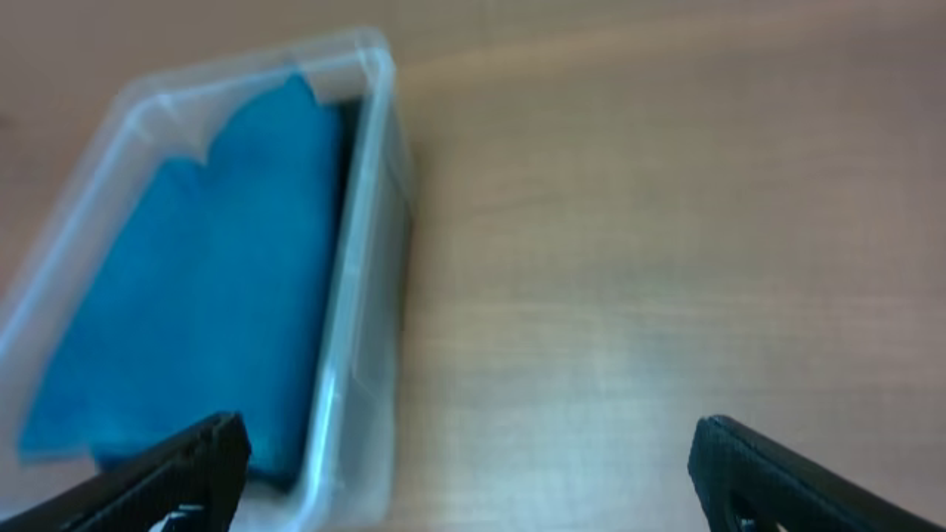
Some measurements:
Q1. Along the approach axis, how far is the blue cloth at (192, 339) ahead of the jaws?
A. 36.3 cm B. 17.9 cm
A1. B.

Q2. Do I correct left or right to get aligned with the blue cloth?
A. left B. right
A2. A.

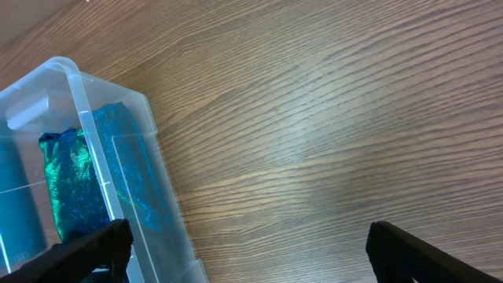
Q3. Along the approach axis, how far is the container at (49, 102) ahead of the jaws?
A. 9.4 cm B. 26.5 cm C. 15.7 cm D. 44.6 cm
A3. B.

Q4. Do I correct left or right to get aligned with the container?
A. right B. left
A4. B.

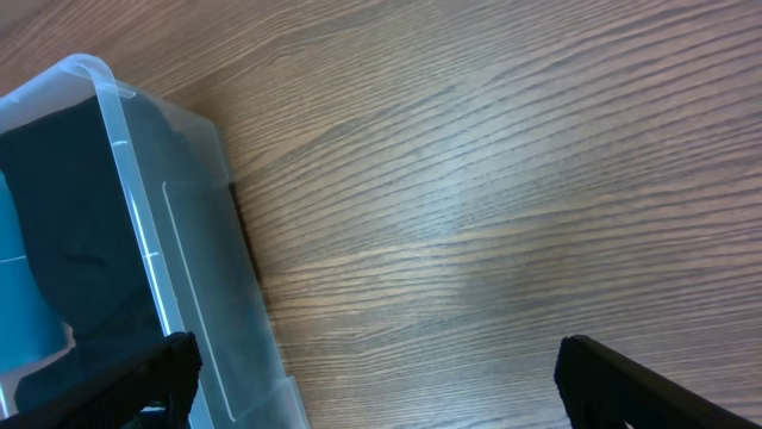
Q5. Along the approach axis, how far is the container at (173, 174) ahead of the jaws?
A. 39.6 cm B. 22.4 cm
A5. B.

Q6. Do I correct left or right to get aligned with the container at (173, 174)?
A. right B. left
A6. B.

